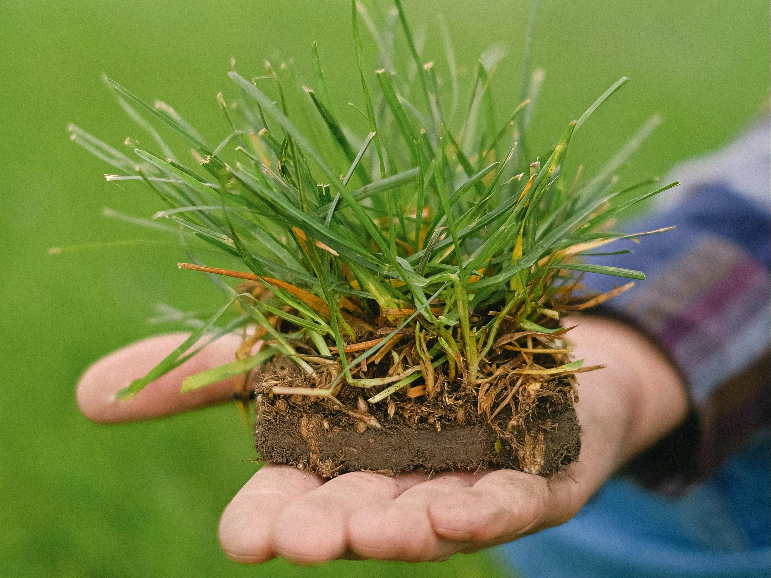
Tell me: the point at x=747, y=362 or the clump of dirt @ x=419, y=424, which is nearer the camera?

Out of the point at x=747, y=362 and the clump of dirt @ x=419, y=424, closest to the camera is the clump of dirt @ x=419, y=424.

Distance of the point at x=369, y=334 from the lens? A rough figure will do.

The point at x=369, y=334 lies at roughly 0.23 meters from the camera.

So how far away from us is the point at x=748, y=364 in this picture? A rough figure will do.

The distance between the lens and the point at x=748, y=364 is 0.33 meters.

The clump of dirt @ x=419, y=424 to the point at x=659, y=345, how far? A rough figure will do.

The straight-line distance between the clump of dirt @ x=419, y=424 and the point at x=659, y=345 is 0.14 meters.

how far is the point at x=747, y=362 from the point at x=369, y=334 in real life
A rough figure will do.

The estimated distance from the point at x=747, y=362 to the point at x=369, y=334 is 0.17 meters.

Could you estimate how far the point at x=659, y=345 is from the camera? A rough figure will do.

In camera coordinates, the point at x=659, y=345 has a depth of 0.33 meters.

